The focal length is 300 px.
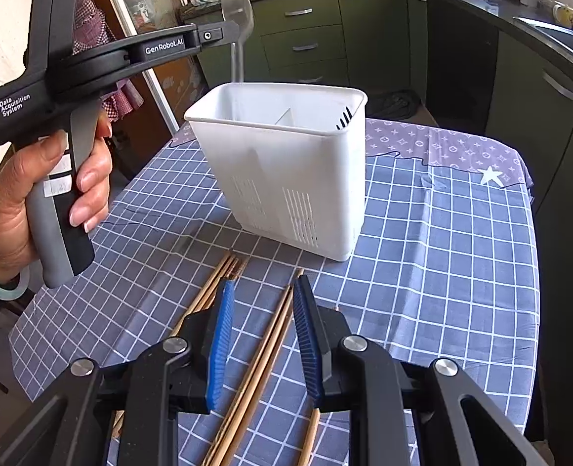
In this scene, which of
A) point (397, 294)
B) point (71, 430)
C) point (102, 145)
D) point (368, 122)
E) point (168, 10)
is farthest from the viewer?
point (168, 10)

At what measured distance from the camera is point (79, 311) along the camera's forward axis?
313 mm

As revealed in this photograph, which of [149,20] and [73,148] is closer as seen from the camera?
[73,148]

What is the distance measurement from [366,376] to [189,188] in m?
0.40

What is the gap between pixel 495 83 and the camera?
746 mm

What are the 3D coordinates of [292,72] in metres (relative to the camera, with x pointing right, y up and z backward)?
(0.049, 0.943, -1.630)

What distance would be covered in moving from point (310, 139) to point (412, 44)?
5.691 ft

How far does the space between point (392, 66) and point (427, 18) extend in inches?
19.50

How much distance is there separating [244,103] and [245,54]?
1.64 meters

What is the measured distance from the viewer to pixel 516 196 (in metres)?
0.30

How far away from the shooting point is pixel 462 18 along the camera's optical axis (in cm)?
77.8

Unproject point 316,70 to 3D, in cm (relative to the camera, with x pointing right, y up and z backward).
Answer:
(19.7, 95.5, -161.8)

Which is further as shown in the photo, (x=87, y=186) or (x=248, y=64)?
(x=248, y=64)

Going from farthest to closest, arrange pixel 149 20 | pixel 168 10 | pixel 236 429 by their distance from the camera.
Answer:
pixel 168 10, pixel 149 20, pixel 236 429

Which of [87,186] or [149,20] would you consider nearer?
[87,186]

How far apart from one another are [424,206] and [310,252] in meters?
0.14

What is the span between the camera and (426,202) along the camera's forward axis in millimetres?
321

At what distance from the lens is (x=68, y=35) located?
0.09 meters

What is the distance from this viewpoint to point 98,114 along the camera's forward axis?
0.14 metres

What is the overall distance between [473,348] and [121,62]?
318 millimetres

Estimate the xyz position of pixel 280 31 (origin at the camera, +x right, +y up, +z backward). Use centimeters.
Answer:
(-0.9, 110.0, -140.9)

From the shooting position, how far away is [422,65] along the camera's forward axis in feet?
4.48

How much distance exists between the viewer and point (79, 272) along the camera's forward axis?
0.17 meters
